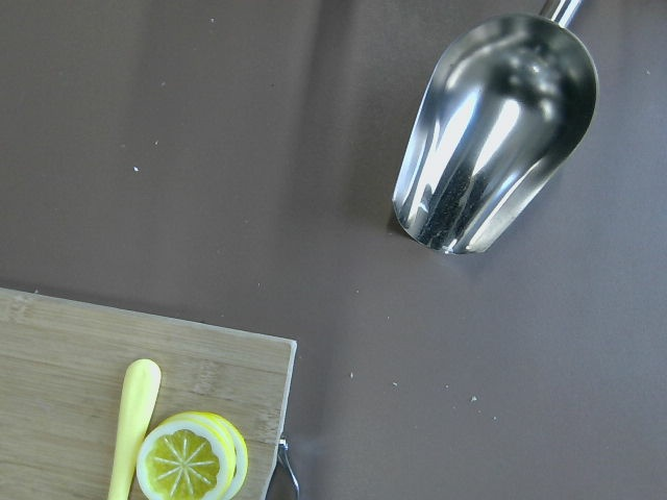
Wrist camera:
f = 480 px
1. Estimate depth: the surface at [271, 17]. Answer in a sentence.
The camera's distance to the surface at [271, 17] comes out to 13.3 in.
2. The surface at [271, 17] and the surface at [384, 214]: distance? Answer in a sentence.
In the real scene, the surface at [271, 17] and the surface at [384, 214] are separated by 6.3 in, point to point.
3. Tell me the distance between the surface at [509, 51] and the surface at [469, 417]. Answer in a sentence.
The Euclidean distance from the surface at [509, 51] to the surface at [469, 417] measures 9.1 in.
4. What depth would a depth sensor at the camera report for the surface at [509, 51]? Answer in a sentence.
The surface at [509, 51] lies at roughly 11.5 in from the camera.
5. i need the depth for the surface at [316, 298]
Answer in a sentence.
The surface at [316, 298] sits 12.7 in from the camera.
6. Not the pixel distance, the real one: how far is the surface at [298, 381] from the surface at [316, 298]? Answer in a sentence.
Measured in 3D, the distance from the surface at [298, 381] to the surface at [316, 298] is 2.2 in.
